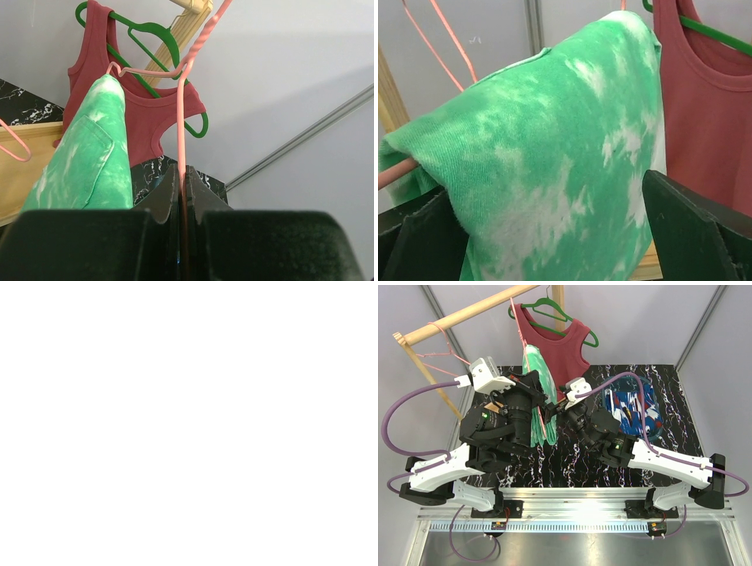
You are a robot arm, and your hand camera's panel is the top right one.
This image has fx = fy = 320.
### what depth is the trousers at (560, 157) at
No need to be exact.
roughly 0.15 meters

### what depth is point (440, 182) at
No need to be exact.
roughly 0.11 meters

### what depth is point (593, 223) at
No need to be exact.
roughly 0.18 meters

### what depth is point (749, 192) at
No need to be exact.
roughly 0.42 meters

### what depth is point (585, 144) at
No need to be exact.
roughly 0.17 meters

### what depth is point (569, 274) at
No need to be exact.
roughly 0.17 meters

